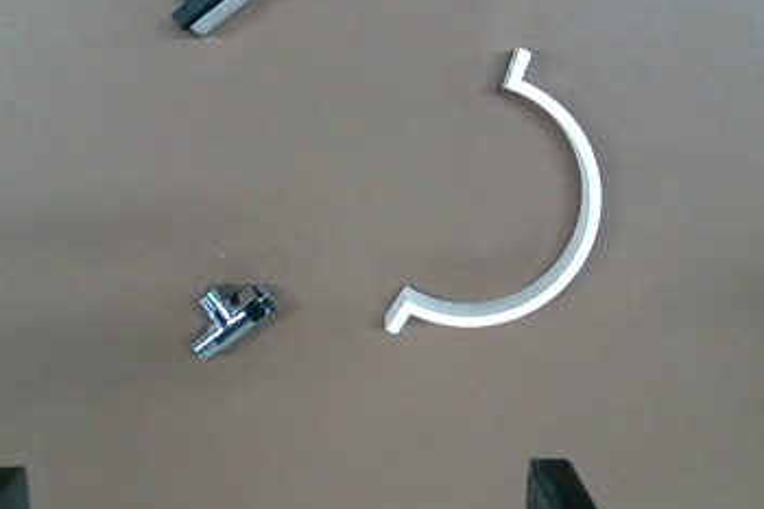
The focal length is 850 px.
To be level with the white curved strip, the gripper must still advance 36.4cm.
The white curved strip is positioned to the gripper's right.
